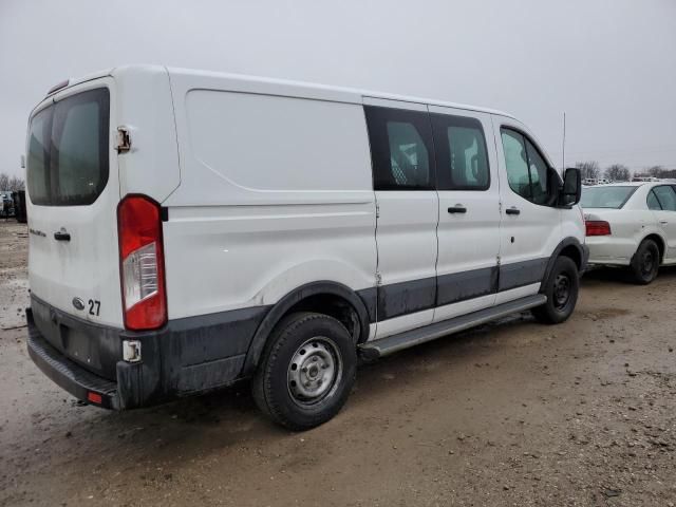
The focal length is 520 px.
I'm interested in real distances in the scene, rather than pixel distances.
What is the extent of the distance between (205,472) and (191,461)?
0.60 ft

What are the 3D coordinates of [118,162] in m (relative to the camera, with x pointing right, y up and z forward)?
(-1.13, 0.47, 2.65)

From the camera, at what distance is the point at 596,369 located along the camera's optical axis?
14.8 ft

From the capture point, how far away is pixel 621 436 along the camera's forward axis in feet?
10.8

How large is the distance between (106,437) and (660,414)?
12.5 feet

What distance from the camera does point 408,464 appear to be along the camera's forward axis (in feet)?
10.0

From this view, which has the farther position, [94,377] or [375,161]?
[375,161]

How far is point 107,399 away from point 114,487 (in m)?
0.57

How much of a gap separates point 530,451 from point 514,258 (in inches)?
91.4

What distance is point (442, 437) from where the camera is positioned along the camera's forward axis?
132 inches

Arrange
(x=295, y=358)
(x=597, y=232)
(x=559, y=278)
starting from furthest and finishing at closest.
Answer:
(x=597, y=232) → (x=559, y=278) → (x=295, y=358)

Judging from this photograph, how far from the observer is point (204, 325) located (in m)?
2.88

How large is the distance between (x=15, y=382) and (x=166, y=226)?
2863 millimetres

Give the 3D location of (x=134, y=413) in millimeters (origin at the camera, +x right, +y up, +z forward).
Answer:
(-1515, -1192, 3840)

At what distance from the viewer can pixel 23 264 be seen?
1179cm

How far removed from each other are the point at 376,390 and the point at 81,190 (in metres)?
2.61

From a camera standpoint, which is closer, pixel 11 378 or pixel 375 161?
pixel 375 161

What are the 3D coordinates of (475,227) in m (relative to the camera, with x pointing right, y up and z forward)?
(1.22, 0.23, 4.58)

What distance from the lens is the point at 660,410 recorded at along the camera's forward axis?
3.65 m

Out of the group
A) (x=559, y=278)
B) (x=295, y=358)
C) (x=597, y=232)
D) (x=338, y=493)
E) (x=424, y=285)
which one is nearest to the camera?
(x=338, y=493)

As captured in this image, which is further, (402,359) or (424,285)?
(402,359)

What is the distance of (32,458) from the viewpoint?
10.5ft

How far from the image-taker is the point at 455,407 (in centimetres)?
381
